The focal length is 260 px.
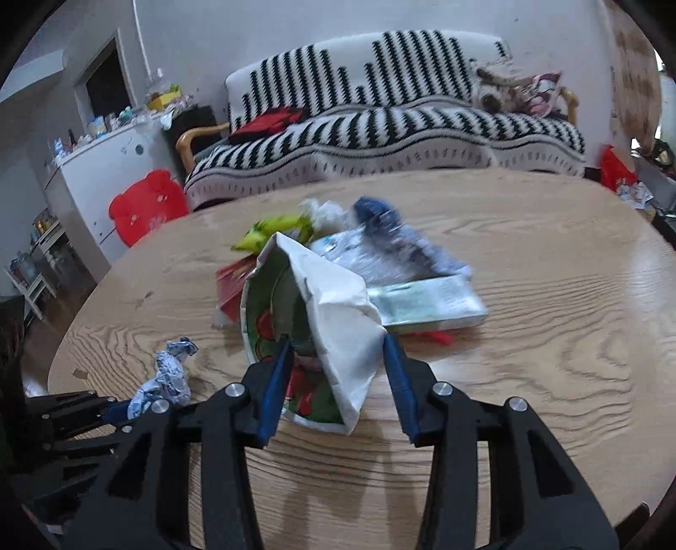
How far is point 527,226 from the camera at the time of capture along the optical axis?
0.862 feet

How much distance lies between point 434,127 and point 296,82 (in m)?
0.848

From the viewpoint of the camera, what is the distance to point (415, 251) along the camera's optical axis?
215 millimetres

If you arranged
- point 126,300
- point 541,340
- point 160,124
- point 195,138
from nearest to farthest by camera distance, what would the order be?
point 541,340, point 126,300, point 195,138, point 160,124

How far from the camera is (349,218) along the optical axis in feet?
0.954

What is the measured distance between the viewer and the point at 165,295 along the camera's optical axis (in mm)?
315

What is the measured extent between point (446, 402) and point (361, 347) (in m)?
0.050

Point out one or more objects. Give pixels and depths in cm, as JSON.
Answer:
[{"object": "striped sofa", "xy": [380, 123], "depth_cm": 75.0}, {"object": "wrapper", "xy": [169, 372], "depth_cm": 15.0}, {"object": "crushed paper bowl", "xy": [338, 305], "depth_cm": 10.8}, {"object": "green-white carton", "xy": [427, 301], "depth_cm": 19.2}]

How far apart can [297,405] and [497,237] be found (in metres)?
0.272

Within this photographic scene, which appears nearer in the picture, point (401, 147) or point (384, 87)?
point (401, 147)

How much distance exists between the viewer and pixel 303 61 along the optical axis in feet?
3.326

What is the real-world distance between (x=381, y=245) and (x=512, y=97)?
104.9 cm

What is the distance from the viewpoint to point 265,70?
105.7 cm

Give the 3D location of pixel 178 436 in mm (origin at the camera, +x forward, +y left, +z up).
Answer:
(57, 48, -48)

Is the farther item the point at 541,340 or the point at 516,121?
the point at 516,121

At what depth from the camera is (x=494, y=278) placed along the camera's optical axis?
0.218 m

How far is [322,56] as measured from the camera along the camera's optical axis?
989 millimetres

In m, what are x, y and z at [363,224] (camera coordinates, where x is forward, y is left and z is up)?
(0.238, -0.024, 0.050)
